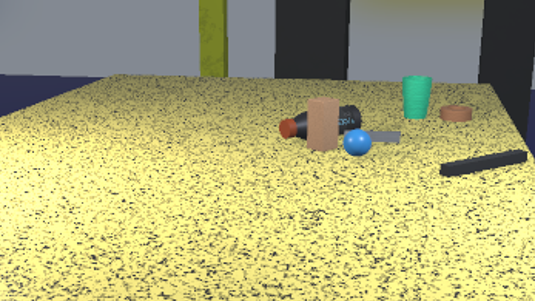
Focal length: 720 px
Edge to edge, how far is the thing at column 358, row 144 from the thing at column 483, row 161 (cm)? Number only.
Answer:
11
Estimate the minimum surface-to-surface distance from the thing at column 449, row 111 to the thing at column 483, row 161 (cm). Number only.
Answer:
25
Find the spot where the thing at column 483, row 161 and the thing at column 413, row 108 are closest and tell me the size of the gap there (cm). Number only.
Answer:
28
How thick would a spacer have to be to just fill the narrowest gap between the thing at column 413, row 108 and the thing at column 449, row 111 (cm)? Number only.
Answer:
2
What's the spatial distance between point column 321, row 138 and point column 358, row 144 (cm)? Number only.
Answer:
7
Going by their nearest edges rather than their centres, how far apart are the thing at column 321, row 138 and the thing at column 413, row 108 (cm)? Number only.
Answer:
25
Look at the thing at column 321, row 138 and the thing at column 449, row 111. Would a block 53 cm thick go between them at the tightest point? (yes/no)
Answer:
No.
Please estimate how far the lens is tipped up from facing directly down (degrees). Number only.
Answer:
75
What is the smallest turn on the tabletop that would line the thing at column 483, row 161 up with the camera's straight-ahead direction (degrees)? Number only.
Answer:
58
